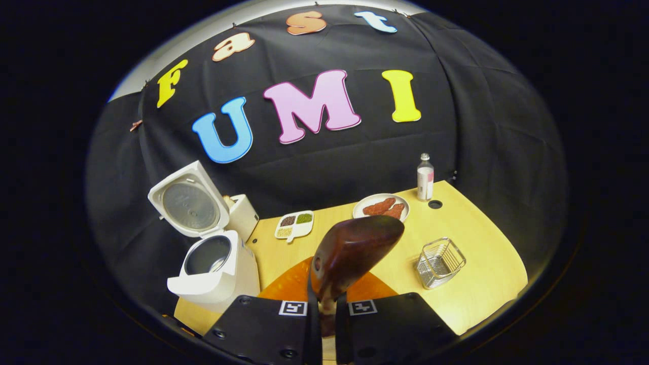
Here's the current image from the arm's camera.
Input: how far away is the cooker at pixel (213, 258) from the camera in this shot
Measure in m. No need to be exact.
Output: Approximately 0.38 m.
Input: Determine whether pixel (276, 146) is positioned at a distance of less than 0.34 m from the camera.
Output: No.
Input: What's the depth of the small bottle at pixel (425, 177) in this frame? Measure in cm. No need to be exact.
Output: About 49 cm.
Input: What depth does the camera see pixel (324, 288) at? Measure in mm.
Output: Close to 69 mm.
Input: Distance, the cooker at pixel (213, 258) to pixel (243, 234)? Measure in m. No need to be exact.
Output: Roughly 0.21 m in a straight line.
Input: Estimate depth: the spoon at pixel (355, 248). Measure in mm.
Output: Maybe 55 mm.
